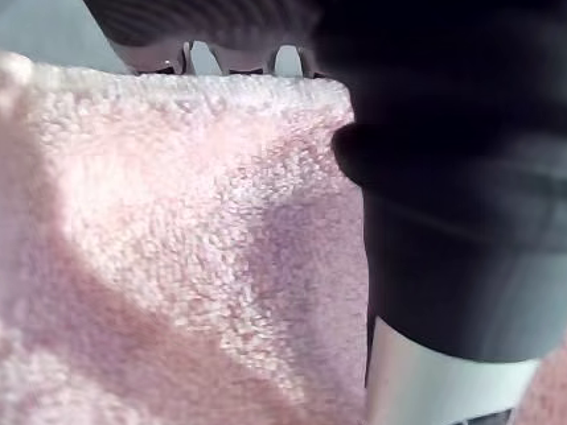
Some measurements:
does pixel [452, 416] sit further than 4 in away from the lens no
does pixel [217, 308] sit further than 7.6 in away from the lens no
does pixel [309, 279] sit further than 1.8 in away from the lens yes
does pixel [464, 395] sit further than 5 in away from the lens no
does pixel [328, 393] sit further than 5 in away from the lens no
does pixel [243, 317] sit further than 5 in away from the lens no
